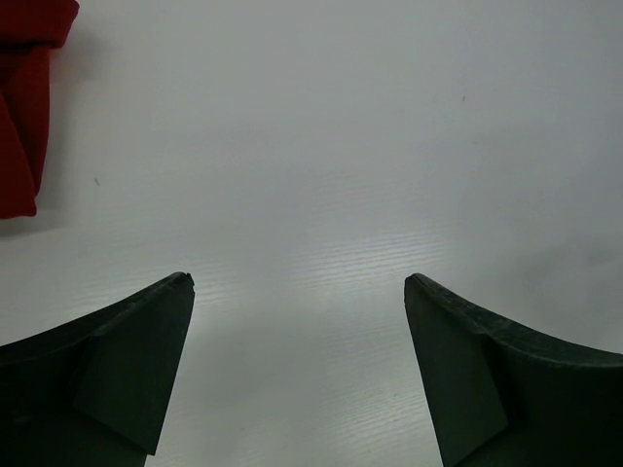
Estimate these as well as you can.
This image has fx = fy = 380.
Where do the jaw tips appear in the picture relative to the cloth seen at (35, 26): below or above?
below
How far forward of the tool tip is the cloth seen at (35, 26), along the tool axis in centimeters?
20.1 cm
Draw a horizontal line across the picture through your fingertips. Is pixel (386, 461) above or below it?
below
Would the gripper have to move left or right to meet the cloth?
left
